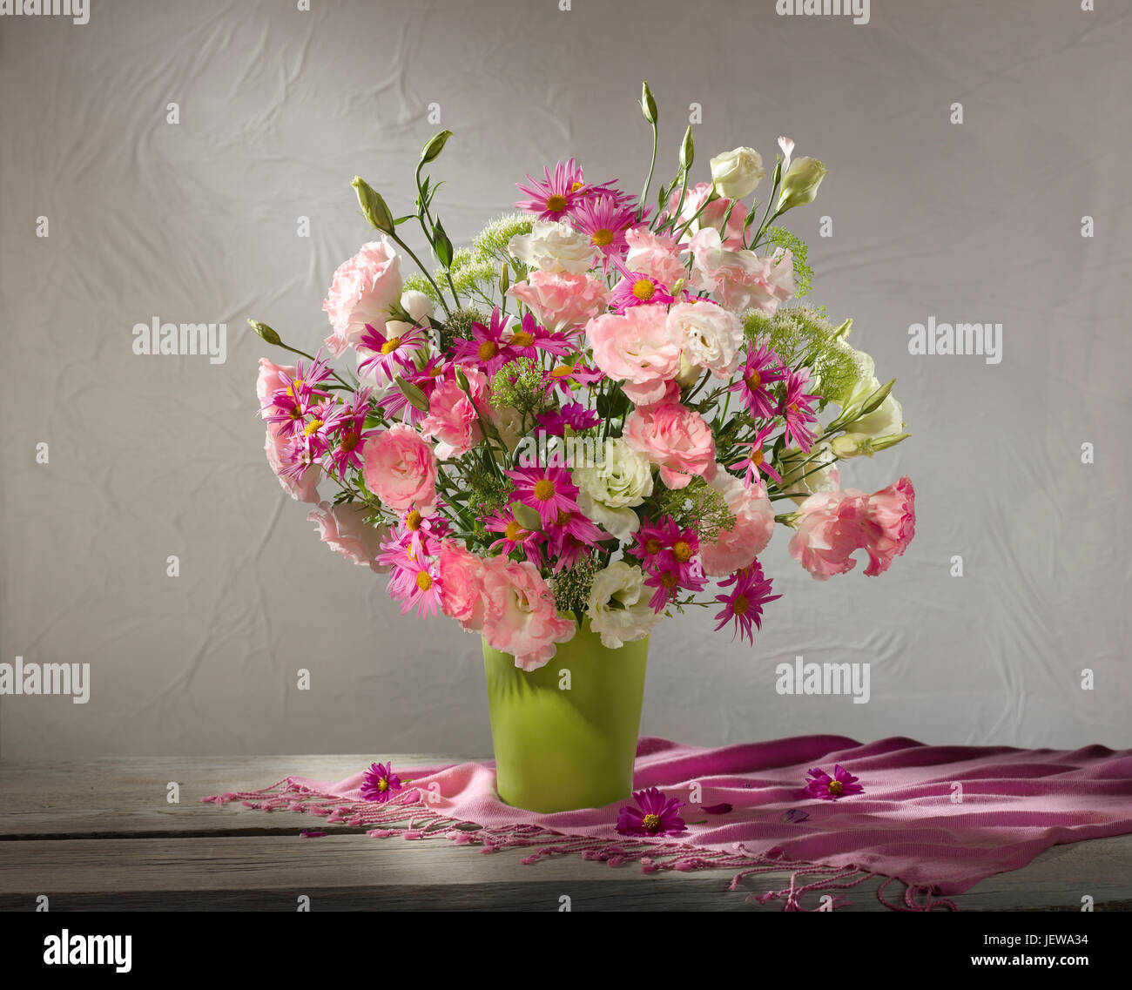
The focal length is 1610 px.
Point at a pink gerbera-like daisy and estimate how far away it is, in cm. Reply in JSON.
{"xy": [745, 601], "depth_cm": 115.9}
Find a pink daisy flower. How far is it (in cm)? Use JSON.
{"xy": [798, 410], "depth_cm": 111.7}
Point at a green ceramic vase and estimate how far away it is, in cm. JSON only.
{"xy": [567, 723], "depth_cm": 116.0}
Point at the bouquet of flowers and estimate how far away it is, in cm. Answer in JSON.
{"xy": [587, 405], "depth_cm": 117.0}
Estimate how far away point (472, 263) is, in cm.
118.1
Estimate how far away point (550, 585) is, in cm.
112.1
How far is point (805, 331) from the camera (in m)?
1.149
